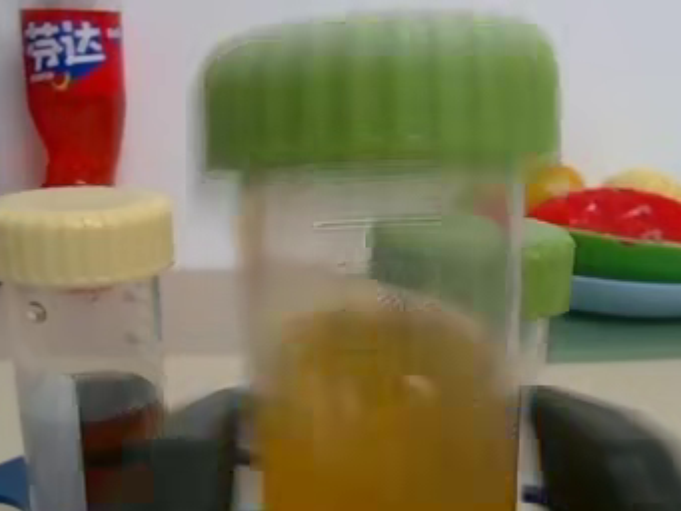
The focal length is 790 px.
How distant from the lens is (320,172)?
0.267 feet

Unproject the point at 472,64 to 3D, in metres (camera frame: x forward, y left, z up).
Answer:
(0.077, -0.012, 0.018)

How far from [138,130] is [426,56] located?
506 millimetres

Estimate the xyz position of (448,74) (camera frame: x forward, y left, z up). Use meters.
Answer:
(0.076, -0.010, 0.017)

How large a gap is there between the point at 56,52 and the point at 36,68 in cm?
1.7

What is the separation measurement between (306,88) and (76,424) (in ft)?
0.322

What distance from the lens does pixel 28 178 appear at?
1.779 feet

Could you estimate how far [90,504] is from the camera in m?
0.153

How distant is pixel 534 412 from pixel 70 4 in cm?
47.2

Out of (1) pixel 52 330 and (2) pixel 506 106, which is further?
(1) pixel 52 330

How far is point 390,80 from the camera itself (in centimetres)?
7.6

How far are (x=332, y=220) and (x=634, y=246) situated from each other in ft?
1.392

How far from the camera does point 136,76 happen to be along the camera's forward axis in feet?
1.798

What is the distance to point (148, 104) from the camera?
0.553 meters

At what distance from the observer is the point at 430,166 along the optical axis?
0.079 m

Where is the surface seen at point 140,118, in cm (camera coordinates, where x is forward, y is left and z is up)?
(55.4, 13.7, 9.3)

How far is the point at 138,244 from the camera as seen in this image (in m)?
0.141

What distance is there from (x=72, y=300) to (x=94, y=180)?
0.408 meters

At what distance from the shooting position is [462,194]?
0.081 metres
